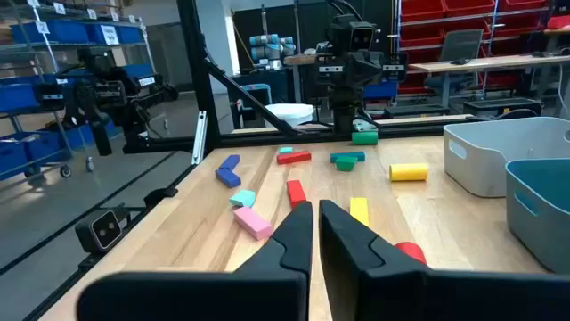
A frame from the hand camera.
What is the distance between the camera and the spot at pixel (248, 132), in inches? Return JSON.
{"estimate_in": 32.9}
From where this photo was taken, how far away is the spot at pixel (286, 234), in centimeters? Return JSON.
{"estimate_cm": 7.6}
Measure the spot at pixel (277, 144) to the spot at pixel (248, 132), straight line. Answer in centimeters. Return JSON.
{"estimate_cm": 11.5}
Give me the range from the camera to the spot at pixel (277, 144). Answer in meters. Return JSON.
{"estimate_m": 0.770}
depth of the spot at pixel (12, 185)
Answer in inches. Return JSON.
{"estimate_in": 100.2}
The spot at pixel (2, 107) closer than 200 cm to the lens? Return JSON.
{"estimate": false}
